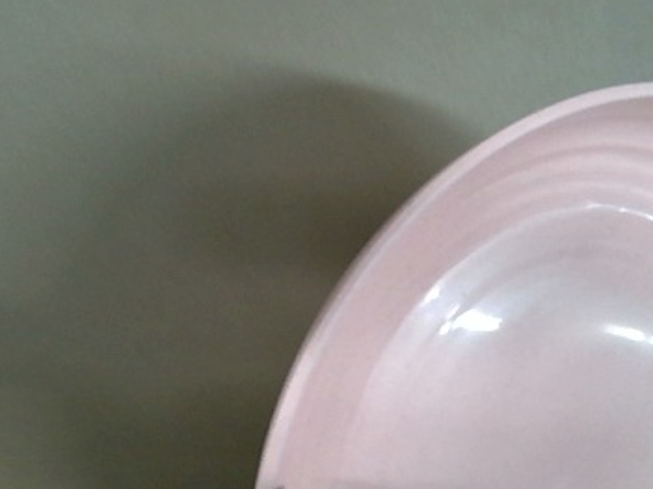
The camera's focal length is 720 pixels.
The estimated depth of the pink plate at (598,396) from the camera is 19.2 cm.
The camera's distance to the spot at pixel (142,90) comes out to 25.7 cm.
The range offset of the spot at pixel (428,69) beyond the spot at pixel (508,430) is 8.8 cm.
Relative to the camera, the spot at pixel (36,458) sits at a depth of 27.7 cm.
